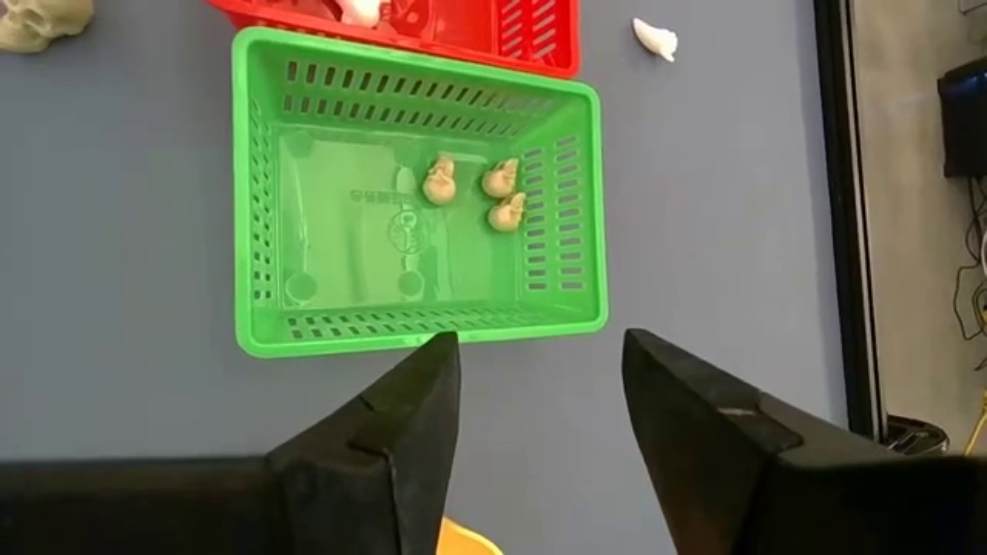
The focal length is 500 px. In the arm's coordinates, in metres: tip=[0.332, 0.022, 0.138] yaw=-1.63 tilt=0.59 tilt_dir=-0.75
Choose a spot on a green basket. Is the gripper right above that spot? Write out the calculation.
Green basket: pixel (375, 269)
Where the gripper would land: (391, 340)
Offset right in the image ≈ -0.009 m
Offset up in the image ≈ 0.035 m
Image right, in the arm's axes = (cos(yaw), sin(yaw)) = (cos(-1.63), sin(-1.63)) = (-0.059, -0.998)
Image up, in the arm's axes = (-sin(yaw), cos(yaw)) = (0.998, -0.059)
Move = offset right * image right + offset up * image up = -0.009 * (-0.059, -0.998) + 0.035 * (0.998, -0.059) = (0.035, 0.007) m
Goal = tip + move = (0.332, 0.022) + (0.035, 0.007) = (0.367, 0.029) m
Distance to move = sqrt(0.035^2 + 0.007^2) = 0.036 m
Lined up (within 0.02 m)? 0.036 >= 0.02, so no
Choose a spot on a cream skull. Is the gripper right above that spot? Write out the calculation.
Cream skull: pixel (25, 33)
Where the gripper would land: (391, 340)
Offset right in the image ≈ -0.140 m
Offset up in the image ≈ 0.112 m
Image right, in the arm's axes = (cos(yaw), sin(yaw)) = (cos(-1.63), sin(-1.63)) = (-0.059, -0.998)
Image up, in the arm's axes = (-sin(yaw), cos(yaw)) = (0.998, -0.059)
Move = offset right * image right + offset up * image up = -0.140 * (-0.059, -0.998) + 0.112 * (0.998, -0.059) = (0.120, 0.133) m
Goal = tip + move = (0.332, 0.022) + (0.120, 0.133) = (0.452, 0.155) m
Distance to move = sqrt(0.120^2 + 0.133^2) = 0.179 m
Lined up (within 0.02 m)? 0.179 >= 0.02, so no
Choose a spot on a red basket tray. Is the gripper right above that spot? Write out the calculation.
Red basket tray: pixel (509, 33)
Where the gripper would land: (391, 340)
Offset right in the image ≈ 0.054 m
Offset up in the image ≈ 0.159 m
Image right, in the arm's axes = (cos(yaw), sin(yaw)) = (cos(-1.63), sin(-1.63)) = (-0.059, -0.998)
Image up, in the arm's axes = (-sin(yaw), cos(yaw)) = (0.998, -0.059)
Move = offset right * image right + offset up * image up = 0.054 * (-0.059, -0.998) + 0.159 * (0.998, -0.059) = (0.155, -0.063) m
Goal = tip + move = (0.332, 0.022) + (0.155, -0.063) = (0.487, -0.041) m
Distance to move = sqrt(0.155^2 + (-0.063)^2) = 0.167 m
Lined up (within 0.02 m)? 0.167 >= 0.02, so no
